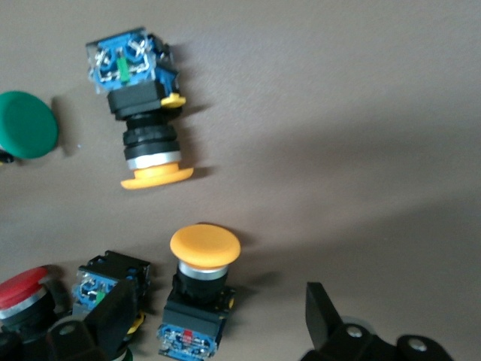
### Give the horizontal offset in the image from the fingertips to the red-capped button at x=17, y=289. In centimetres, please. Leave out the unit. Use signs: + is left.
+13.1

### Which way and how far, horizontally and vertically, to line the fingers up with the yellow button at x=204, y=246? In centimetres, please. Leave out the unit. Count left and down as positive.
[+0.9, -2.6]

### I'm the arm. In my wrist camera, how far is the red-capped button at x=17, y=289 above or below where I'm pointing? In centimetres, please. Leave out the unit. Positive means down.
+1.0

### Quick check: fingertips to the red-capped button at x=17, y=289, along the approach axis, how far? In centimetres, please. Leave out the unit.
1.8

